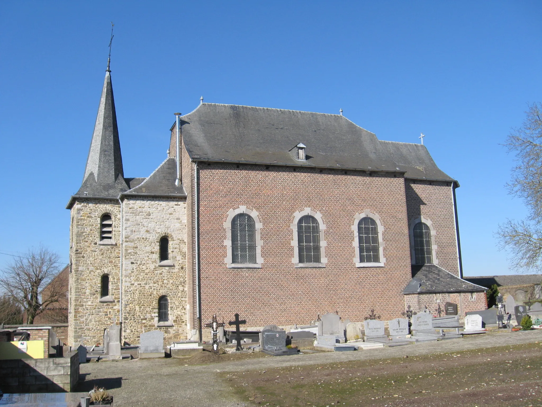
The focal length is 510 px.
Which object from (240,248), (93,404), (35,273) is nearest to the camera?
(93,404)

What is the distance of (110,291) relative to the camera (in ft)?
64.5

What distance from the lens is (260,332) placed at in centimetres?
1667

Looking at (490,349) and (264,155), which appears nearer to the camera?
(490,349)

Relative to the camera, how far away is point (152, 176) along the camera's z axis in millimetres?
20594

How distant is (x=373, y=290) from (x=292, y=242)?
3847mm

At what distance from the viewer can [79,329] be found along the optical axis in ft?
61.9

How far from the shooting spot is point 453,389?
836cm

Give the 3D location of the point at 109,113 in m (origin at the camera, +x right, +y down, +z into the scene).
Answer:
(-7.11, -3.95, 22.56)

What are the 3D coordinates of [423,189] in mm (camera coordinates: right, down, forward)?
(7092, -634, 23797)

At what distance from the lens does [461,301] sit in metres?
20.1

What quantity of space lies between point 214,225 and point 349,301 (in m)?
6.12

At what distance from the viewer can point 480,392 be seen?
7906 millimetres

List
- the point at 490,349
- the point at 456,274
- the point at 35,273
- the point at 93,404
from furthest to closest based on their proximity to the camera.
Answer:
the point at 35,273 → the point at 456,274 → the point at 490,349 → the point at 93,404

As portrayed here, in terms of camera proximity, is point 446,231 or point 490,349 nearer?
point 490,349

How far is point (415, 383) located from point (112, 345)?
9.76 meters

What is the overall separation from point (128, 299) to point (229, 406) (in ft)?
36.3

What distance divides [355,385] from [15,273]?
1393 inches

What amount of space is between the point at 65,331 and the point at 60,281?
1452cm

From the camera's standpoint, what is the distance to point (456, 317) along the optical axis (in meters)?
17.6

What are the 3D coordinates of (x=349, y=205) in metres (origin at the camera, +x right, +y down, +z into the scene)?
(3.24, 0.07, 21.00)

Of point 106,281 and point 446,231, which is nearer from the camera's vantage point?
point 106,281

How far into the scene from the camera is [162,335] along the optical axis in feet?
51.4
